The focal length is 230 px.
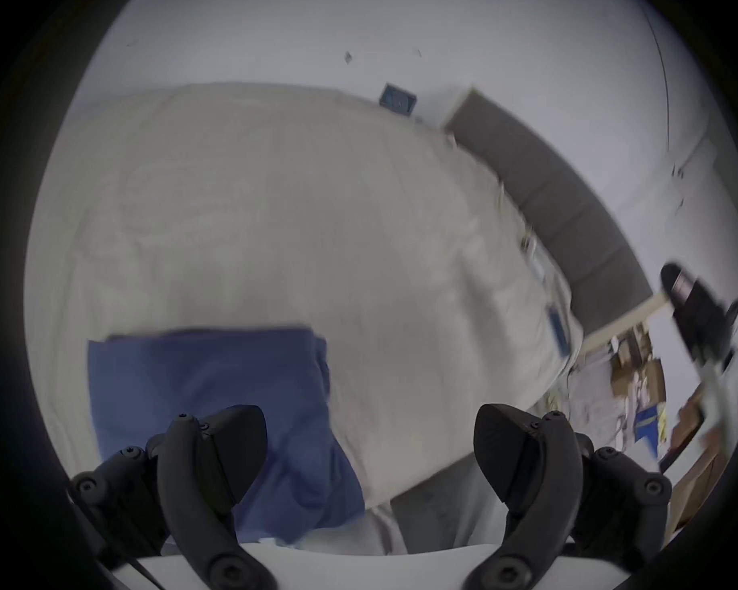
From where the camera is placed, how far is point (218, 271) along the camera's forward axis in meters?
0.203

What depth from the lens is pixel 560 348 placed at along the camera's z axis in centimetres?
47.4

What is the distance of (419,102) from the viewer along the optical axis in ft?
2.720

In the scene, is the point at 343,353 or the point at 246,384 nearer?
the point at 246,384

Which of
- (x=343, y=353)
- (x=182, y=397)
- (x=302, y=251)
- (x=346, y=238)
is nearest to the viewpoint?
(x=182, y=397)

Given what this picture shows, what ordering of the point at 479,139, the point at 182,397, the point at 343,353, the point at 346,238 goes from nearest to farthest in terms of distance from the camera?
the point at 182,397 < the point at 343,353 < the point at 346,238 < the point at 479,139

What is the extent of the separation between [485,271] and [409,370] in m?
0.308

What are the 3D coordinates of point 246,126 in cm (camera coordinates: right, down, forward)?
(-25.2, -35.0, 34.1)

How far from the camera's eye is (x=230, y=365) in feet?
0.553

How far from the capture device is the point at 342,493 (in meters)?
0.155

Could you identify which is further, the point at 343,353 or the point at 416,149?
the point at 416,149

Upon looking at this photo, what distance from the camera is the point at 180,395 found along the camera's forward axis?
13.6 cm

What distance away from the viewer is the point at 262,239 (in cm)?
24.4

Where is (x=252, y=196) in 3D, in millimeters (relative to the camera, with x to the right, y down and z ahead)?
(-158, -134, 265)

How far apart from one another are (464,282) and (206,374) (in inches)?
15.80

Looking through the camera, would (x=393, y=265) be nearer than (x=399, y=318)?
No

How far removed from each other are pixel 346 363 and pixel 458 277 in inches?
10.45

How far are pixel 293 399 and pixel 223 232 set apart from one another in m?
0.197

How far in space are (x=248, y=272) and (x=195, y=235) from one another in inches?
3.28

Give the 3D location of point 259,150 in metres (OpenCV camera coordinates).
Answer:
(-0.190, -0.252, 0.316)

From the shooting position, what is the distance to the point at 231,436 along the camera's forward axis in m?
0.064

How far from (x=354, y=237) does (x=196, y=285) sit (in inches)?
8.32

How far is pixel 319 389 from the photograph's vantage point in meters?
0.192
